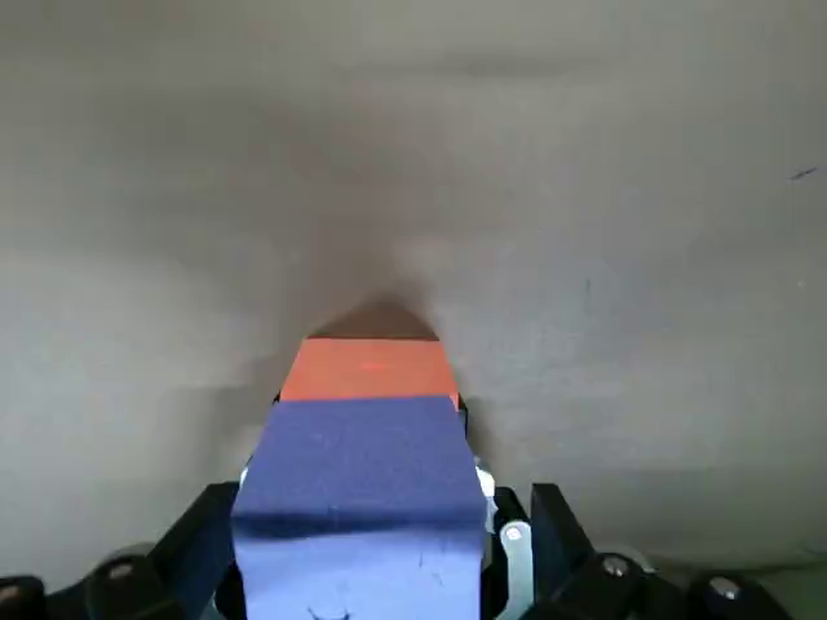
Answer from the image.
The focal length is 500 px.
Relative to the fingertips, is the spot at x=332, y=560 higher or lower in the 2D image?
lower

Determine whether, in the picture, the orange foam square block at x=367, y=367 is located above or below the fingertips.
above

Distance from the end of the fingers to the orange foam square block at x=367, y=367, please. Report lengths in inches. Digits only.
2

